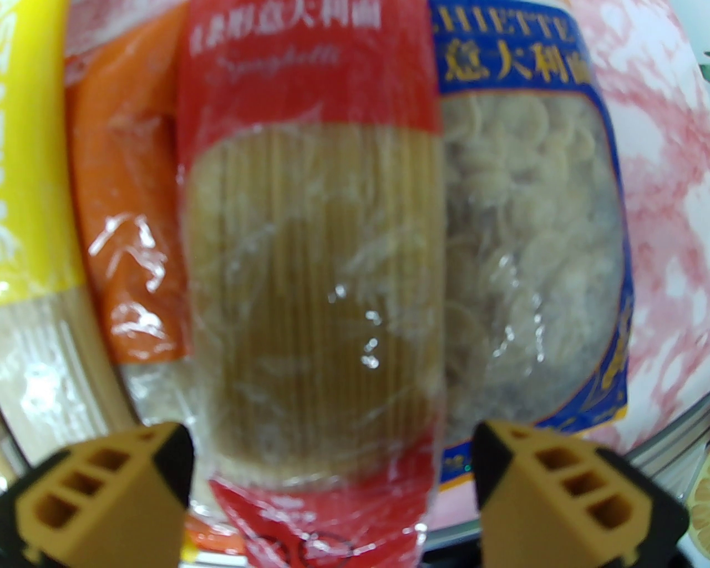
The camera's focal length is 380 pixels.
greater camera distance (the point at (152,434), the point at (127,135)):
the point at (127,135)
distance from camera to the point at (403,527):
4.2 in
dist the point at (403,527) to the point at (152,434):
3.7 in
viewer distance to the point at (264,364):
3.7 in
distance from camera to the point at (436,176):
3.8 in
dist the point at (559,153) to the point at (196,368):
5.6 in
